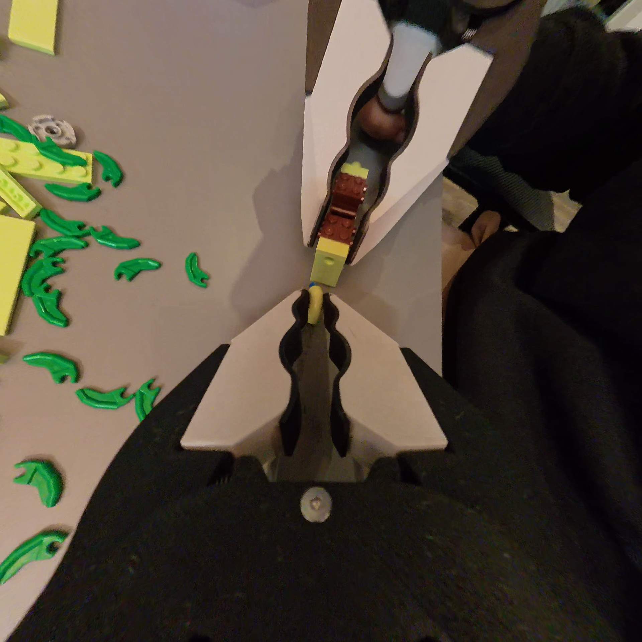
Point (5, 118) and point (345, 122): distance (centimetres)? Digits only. 15.1
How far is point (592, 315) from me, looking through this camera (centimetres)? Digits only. 15.4
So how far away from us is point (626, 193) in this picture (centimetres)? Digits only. 16.6
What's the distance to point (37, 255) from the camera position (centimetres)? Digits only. 11.3
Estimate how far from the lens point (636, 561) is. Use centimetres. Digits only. 12.5
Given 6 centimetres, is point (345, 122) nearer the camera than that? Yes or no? No.
